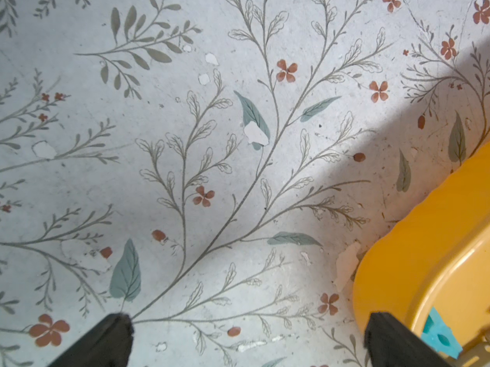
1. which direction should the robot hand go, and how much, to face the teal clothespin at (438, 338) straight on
11.3 cm to the right, then 7.2 cm down
